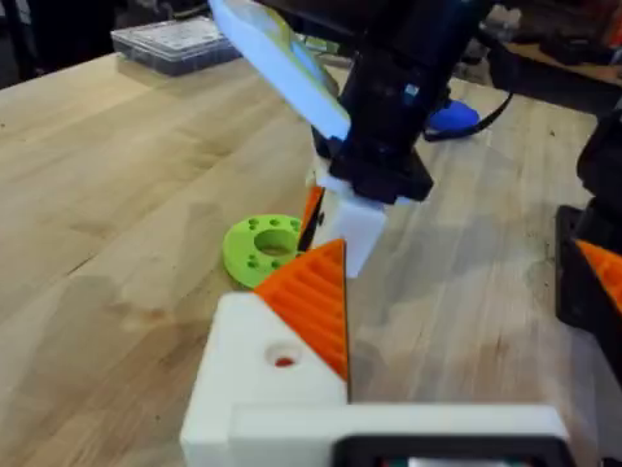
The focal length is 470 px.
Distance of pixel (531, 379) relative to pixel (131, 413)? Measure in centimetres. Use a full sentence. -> Going straight from pixel (131, 413) to pixel (531, 379) covers 28.4 centimeters.
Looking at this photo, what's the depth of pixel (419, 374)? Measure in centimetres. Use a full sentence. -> From where the picture was taken, pixel (419, 374) is about 34.4 centimeters away.
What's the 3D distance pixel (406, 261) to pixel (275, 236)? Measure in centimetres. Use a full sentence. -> The direct distance between pixel (406, 261) and pixel (275, 236) works out to 12.6 centimeters.
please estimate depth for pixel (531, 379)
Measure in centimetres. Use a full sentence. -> The camera depth at pixel (531, 379) is 34.9 centimeters.
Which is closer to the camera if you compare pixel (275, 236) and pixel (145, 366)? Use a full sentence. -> Looking at pixel (275, 236) and pixel (145, 366), the camera sits closer to pixel (145, 366).
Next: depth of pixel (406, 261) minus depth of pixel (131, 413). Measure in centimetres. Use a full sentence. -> From the viewpoint, pixel (406, 261) is farther than pixel (131, 413) by approximately 14.6 centimeters.
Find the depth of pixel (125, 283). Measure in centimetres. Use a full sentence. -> Measured from the camera, pixel (125, 283) is 38.6 centimeters away.
